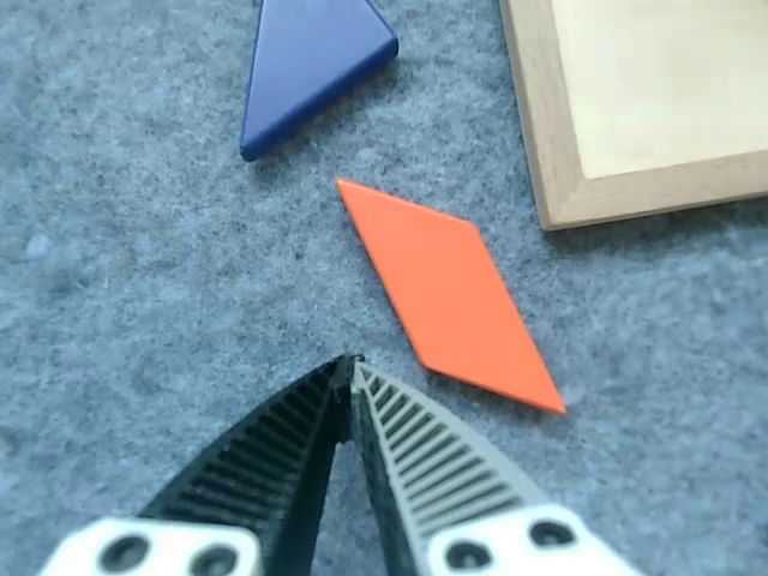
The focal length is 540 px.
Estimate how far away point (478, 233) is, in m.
0.123
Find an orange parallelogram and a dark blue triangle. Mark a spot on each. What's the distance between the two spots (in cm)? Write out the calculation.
Orange parallelogram: pixel (450, 294), depth ≈ 12.3 cm
Dark blue triangle: pixel (310, 61), depth ≈ 12.7 cm
Offset in the image plane ≈ 6.3 cm
Depth offset = 12.7 - 12.3 = 0.4 cm
Total distance = √(offset in the image plane² + depth offset²) = √(6.3² + 0.4²) = 6.3 cm
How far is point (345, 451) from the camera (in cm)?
12.9
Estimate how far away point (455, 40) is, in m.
0.135
